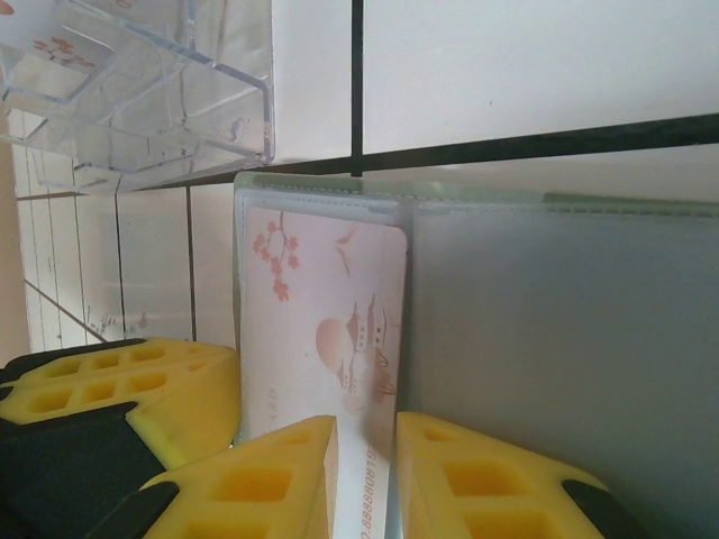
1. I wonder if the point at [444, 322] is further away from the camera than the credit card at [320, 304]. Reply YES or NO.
NO
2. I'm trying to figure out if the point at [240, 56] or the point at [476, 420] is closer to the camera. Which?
the point at [476, 420]
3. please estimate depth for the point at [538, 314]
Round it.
7 centimetres
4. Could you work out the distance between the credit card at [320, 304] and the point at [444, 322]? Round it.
4 centimetres
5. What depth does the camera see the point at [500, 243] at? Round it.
8 centimetres
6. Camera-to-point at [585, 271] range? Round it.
7 centimetres
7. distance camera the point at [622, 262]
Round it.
6 centimetres
